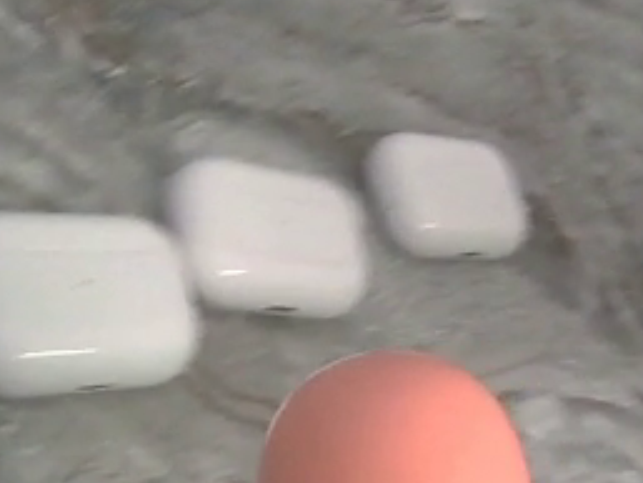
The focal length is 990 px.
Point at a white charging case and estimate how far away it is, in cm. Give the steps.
Position in the image: (53, 301)
Opposite edges: (65, 216), (65, 391)
Span in pixels = 391 - 216 = 175 px
True span: about 4.2 cm
Distance = focal length * true span / span in pixels = 990 * 4.2 / 175 = 23.8 cm
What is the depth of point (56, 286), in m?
0.224
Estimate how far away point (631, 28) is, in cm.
51.0
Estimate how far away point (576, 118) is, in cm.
43.6
